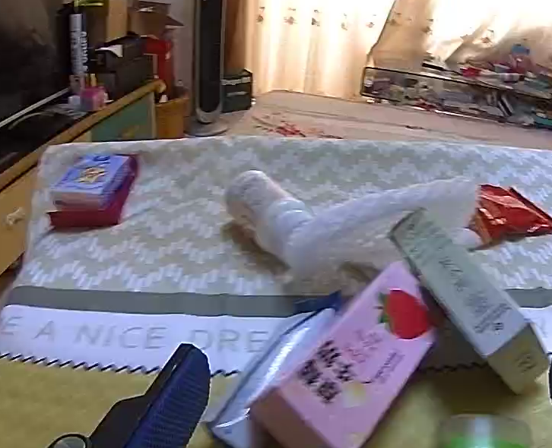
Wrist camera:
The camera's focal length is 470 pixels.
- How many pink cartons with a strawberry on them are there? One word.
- One
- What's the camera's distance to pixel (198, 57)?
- 2.45 meters
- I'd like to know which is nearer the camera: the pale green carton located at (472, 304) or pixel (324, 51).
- the pale green carton located at (472, 304)
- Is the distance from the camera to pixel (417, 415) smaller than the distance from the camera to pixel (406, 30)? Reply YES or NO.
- YES
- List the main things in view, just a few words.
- Cartons, white bottle-like item, red packet, patterned cloth, curtains
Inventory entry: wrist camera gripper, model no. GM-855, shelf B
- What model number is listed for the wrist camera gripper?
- The listed model number is GM-855.
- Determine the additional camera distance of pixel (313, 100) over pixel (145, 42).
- 0.49 meters
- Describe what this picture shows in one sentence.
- A cluttered table with a patterned cloth holds small cartons, a white bottle-like item and some packets, with a curtained window behind it.
